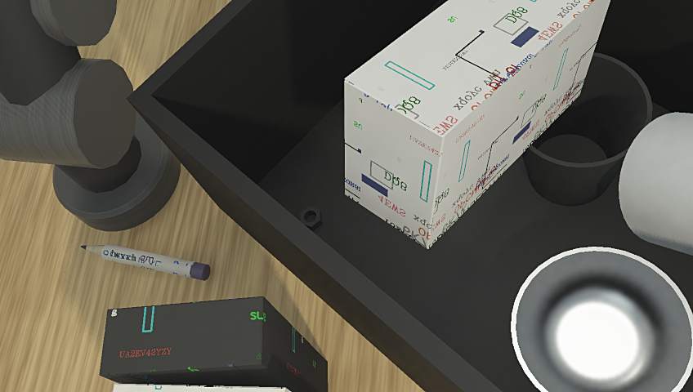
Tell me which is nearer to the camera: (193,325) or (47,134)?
(193,325)

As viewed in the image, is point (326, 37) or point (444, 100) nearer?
point (444, 100)

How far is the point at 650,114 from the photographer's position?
469 mm

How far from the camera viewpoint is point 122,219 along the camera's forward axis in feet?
1.965

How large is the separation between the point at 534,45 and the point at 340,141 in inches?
10.14

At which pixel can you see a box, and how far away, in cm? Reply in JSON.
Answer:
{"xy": [210, 346], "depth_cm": 38.7}

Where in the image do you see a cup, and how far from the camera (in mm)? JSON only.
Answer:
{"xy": [590, 135], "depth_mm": 560}

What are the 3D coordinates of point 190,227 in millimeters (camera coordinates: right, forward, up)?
(-131, 609, -26)

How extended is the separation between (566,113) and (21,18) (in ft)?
1.274

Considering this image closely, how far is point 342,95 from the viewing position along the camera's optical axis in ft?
2.060

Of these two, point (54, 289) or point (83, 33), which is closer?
point (83, 33)

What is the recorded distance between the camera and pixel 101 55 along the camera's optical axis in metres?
0.712

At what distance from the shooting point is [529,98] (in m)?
0.404

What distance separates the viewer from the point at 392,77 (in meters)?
0.362

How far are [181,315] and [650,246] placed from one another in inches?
13.23

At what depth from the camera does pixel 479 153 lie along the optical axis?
38.6cm

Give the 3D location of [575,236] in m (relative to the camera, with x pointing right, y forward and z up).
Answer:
(0.170, 0.537, -0.030)

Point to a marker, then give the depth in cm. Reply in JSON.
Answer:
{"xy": [151, 260], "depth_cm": 58.7}

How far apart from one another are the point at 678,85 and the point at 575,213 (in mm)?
120

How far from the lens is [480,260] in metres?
0.544
